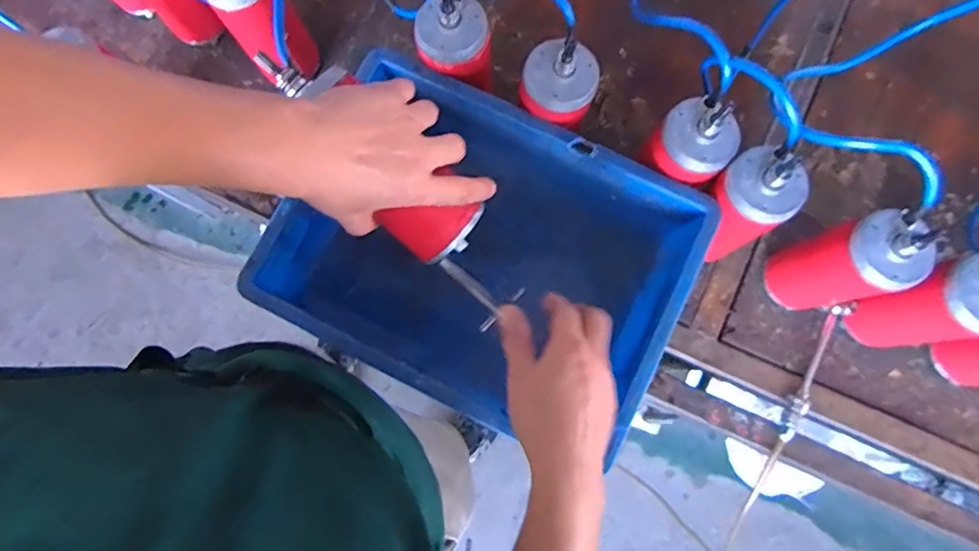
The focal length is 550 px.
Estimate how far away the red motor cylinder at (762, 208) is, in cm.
58.9
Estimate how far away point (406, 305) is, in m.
0.541
